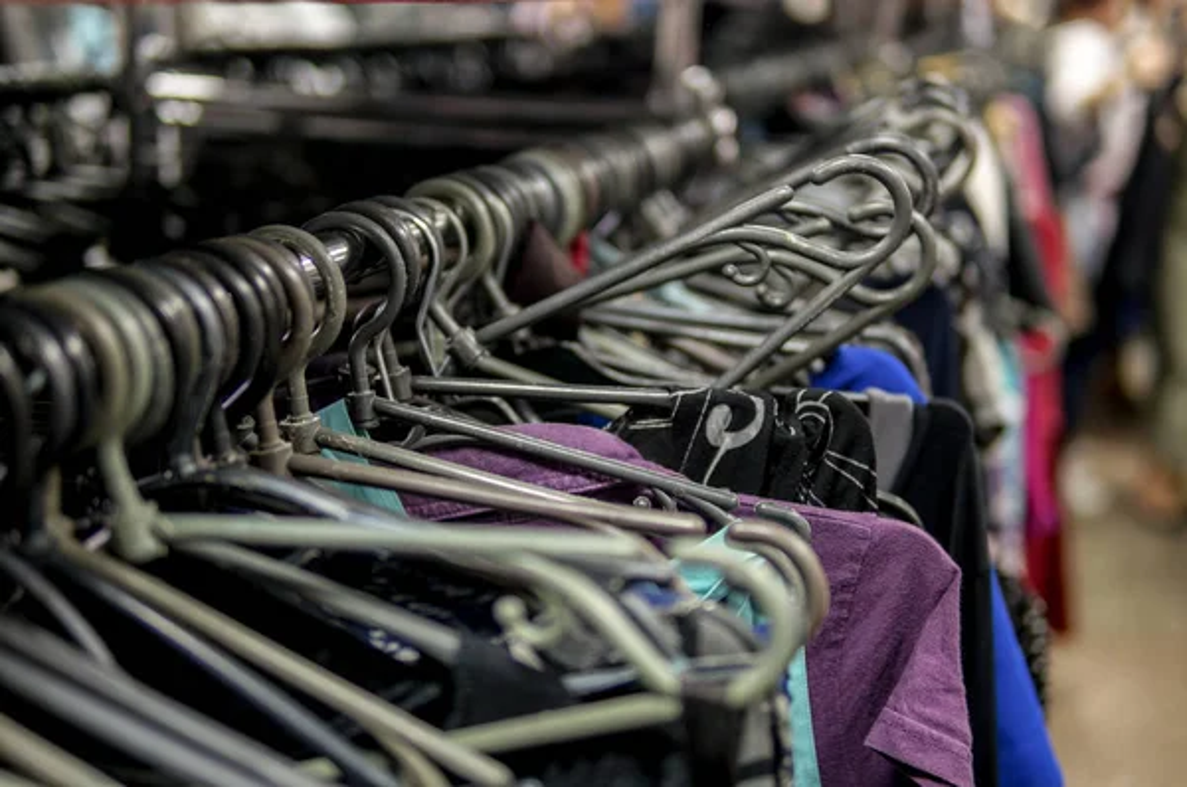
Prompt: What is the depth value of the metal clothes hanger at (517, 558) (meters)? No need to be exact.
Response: 0.64 m

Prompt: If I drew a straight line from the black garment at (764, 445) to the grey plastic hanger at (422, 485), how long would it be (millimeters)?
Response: 185 mm

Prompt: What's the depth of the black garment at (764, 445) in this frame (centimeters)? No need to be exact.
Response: 83 cm

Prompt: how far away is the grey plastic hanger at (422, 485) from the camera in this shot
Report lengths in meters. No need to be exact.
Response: 0.72 m

